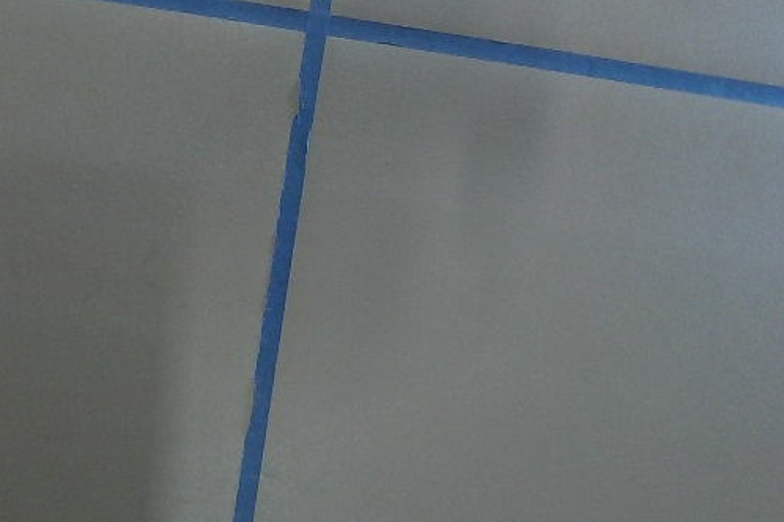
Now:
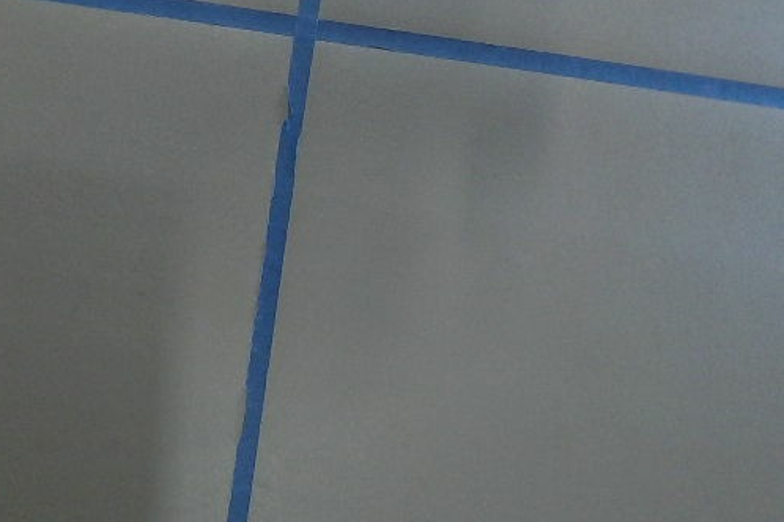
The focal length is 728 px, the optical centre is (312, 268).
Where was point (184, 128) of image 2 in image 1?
[196, 121]
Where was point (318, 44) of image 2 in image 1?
[330, 40]
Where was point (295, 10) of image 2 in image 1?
[307, 5]
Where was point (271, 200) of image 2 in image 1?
[281, 193]
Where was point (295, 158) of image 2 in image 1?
[305, 152]
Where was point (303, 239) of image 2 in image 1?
[312, 233]
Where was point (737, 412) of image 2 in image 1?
[739, 408]
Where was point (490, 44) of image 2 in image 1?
[499, 42]
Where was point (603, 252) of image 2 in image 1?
[608, 248]
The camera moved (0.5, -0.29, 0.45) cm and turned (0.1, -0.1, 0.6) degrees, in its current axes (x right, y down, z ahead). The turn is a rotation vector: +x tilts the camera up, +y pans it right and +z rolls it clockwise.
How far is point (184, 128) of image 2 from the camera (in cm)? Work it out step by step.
In image 1: (196, 121)
Lens distortion: small
Without the rotation = (196, 121) rotated by (-0.1, 0.1, -0.6) degrees = (196, 124)
Shift in x = 196 - 184 = 12 px
Pixels from centre = 196 - 312 = -116 px
Depth = (focal length * move right - pixels from centre * move ahead) / shift = (728 * 0.5 - (-116) * 0.45) / 12 = (364 - (-52.2)) / 12 = 416.2 / 12 = 34.7 cm
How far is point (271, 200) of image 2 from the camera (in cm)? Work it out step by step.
In image 1: (281, 193)
Lens distortion: small
Without the rotation = (281, 193) rotated by (-0.1, 0.1, -0.6) degrees = (282, 195)
Shift in x = 282 - 271 = 11 px
Pixels from centre = 282 - 312 = -30 px
Depth = (focal length * move right - pixels from centre * move ahead) / shift = (728 * 0.5 - (-30) * 0.45) / 11 = (364 - (-13.5)) / 11 = 377.5 / 11 = 34.3 cm
